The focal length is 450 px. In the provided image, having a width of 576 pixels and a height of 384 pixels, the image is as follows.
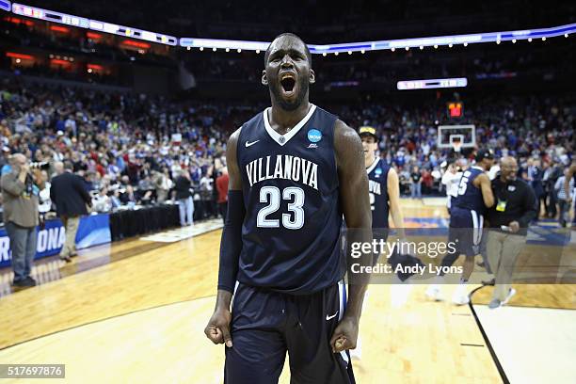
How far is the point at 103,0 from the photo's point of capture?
2417 cm

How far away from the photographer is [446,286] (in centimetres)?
584

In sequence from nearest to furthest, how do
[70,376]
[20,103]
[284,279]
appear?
[284,279] → [70,376] → [20,103]

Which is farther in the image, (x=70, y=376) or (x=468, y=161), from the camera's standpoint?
(x=468, y=161)

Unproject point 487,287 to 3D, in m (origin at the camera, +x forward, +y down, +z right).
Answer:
(5.86, 1.25, 2.60)

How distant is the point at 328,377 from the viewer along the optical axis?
174 centimetres

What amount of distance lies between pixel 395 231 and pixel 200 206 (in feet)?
31.4

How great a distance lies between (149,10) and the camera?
86.0 feet

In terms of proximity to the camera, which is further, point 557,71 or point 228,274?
point 557,71

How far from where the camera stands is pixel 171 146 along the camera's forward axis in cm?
1988

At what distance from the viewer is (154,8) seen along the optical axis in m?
26.8

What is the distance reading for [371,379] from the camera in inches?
137

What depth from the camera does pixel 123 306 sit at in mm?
5555

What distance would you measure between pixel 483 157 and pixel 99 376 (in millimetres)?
4919

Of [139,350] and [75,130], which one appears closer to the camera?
[139,350]

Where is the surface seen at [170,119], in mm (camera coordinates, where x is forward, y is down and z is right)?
(24750, -4027, -6469)

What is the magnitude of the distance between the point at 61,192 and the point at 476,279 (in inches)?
268

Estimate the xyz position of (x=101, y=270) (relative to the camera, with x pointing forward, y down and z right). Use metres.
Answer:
(7.48, 1.31, -3.12)

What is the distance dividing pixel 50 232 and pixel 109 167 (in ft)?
19.0

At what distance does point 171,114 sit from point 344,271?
82.0ft

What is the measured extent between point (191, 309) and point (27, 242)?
2964mm

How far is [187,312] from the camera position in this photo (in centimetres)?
523

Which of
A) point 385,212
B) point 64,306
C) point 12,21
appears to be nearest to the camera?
point 385,212
